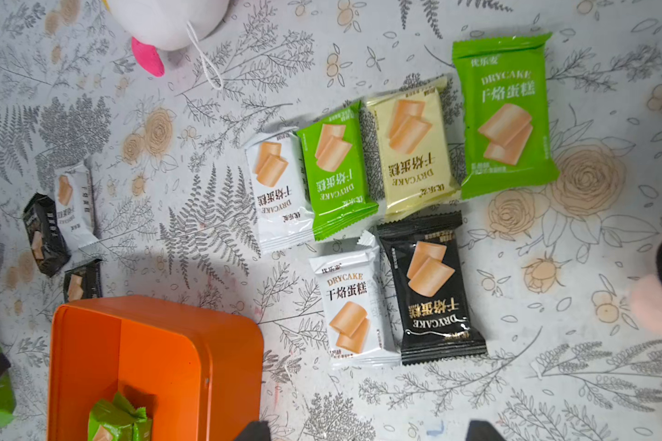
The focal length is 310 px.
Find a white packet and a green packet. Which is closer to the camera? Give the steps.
White packet: at (284, 212), depth: about 23.6 cm
Green packet: at (499, 65), depth: about 17.7 cm
Depths: 17.7 < 23.6
Closer to the camera: green packet
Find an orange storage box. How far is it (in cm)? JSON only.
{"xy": [180, 356], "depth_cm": 29.3}
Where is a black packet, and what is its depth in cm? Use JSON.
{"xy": [441, 335], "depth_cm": 19.2}
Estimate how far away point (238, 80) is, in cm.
27.0
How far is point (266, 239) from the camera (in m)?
0.25
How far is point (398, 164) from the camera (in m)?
0.20
